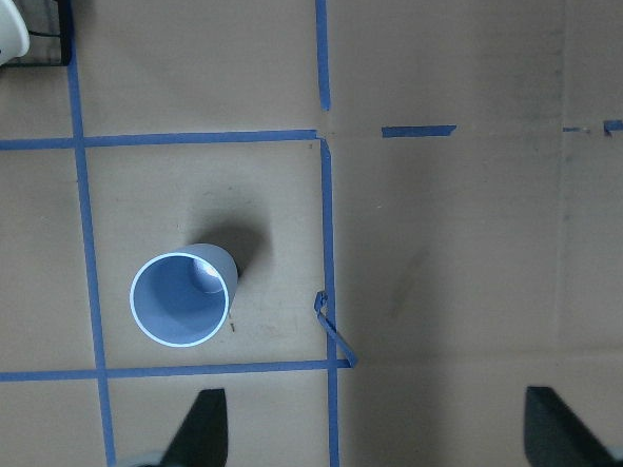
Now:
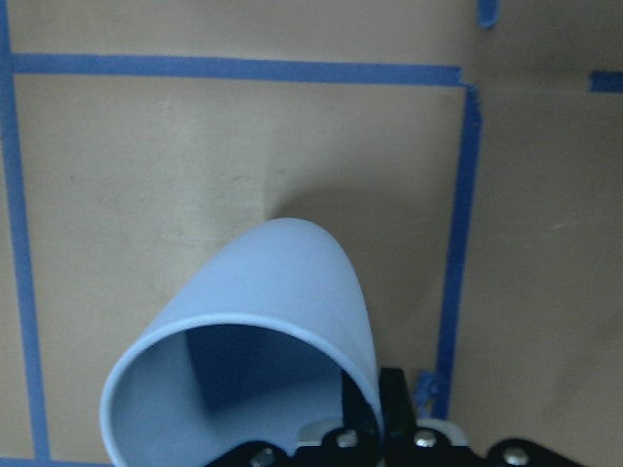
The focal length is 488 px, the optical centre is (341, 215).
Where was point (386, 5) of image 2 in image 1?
[276, 102]
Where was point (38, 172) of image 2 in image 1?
[98, 198]
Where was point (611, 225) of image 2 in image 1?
[405, 204]
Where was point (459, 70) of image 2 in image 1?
[315, 131]
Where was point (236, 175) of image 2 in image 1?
[206, 192]
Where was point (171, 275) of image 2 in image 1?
[173, 250]
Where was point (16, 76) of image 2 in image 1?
[86, 148]
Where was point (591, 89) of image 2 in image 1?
[383, 135]
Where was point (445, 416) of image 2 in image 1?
[332, 320]
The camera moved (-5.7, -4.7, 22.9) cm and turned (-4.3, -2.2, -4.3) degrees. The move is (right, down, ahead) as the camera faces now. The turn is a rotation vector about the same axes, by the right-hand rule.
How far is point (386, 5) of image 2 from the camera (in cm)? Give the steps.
Match in image 1: (276, 102)
Lens distortion: small
Without the rotation = (276, 102) rotated by (4.3, 2.2, 4.3) degrees = (304, 59)
Disparity in x = 304 - 386 = -82 px
Pixels from centre = 304 - 341 = -37 px
Depth = (focal length * move right - pixels from centre * move ahead) / disparity = (488 * (-5.7) - (-37) * 22.9) / (-82) = (-2781.6 - (-847.3)) / (-82) = -1934.3 / (-82) = 23.6 cm
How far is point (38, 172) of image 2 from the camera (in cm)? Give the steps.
Match in image 1: (98, 198)
Lens distortion: small
Without the rotation = (98, 198) rotated by (4.3, 2.2, 4.3) degrees = (123, 145)
Disparity in x = 123 - 38 = 85 px
Pixels from centre = 123 - 341 = -218 px
Depth = (focal length * move right - pixels from centre * move ahead) / disparity = (488 * (-5.7) - (-218) * 22.9) / 85 = (-2781.6 - (-4992.2)) / 85 = 2210.6 / 85 = 26.0 cm
